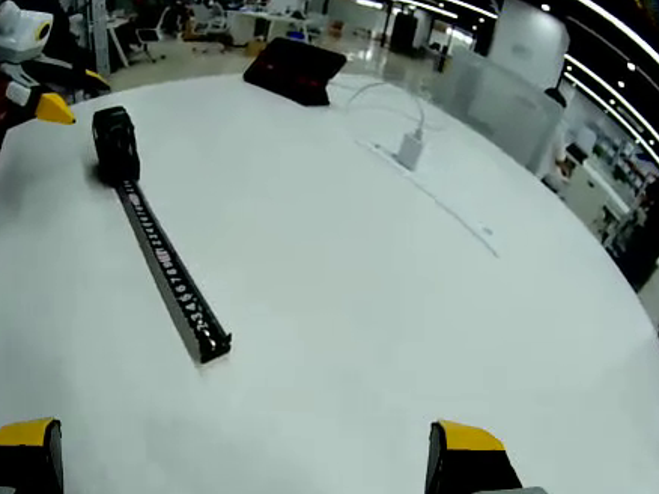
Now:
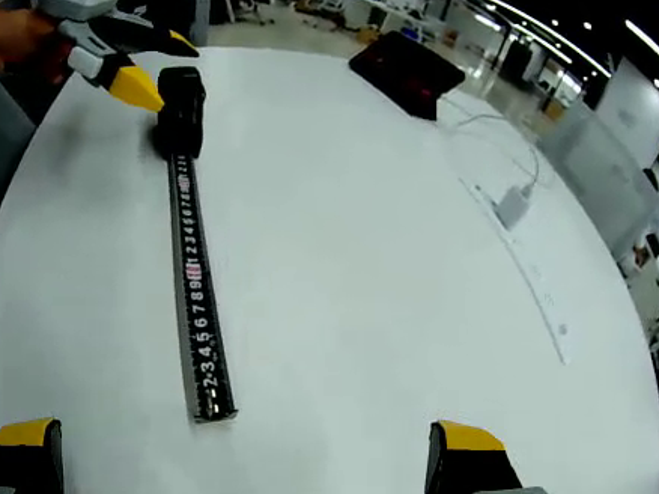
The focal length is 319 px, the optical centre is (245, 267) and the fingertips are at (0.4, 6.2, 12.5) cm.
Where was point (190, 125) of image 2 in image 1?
[127, 156]
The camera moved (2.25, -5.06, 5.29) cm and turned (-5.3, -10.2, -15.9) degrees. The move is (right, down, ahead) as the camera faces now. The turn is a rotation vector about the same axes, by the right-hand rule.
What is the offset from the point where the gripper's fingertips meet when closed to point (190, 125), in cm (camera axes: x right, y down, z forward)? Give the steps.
Same point in image 1: (127, 156)
Lens distortion: too large to triangulate
Depth ≈ 28.6 cm
Right of the camera ≈ -5.4 cm
Down from the camera ≈ -13.8 cm
Offset = (right, down, depth) − fingertips = (-5.4, -13.8, 28.6) − (0.4, 6.2, 12.5) = (-5.8, -20.0, 16.1) cm
Would closing now pinch that exact spot? no
